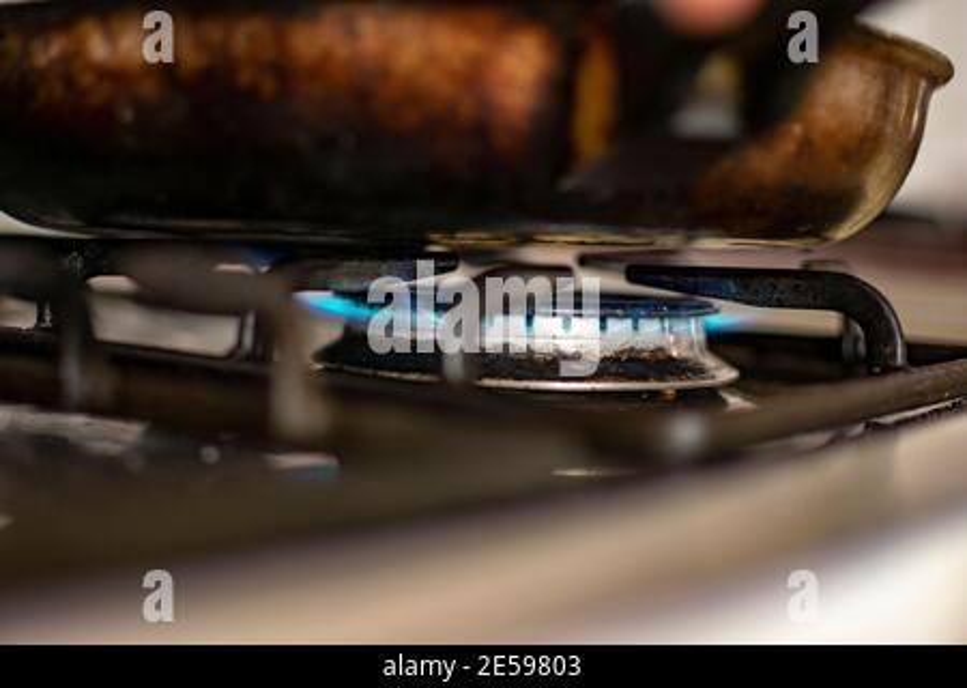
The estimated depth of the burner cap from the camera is 32.6 centimetres.
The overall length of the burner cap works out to 7.5 centimetres.
